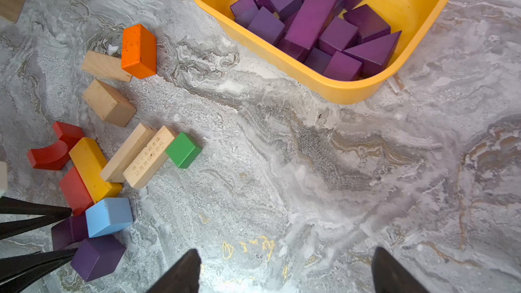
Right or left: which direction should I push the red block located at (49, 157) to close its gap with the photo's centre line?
Right.
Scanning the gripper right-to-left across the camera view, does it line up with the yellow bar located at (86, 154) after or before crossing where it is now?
After.
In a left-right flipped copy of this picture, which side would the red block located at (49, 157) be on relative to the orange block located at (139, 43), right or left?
Right.
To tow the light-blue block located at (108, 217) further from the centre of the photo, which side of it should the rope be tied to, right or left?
Left.
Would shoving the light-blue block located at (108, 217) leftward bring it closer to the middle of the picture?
No.
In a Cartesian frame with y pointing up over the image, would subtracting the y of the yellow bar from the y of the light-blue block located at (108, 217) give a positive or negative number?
Negative.
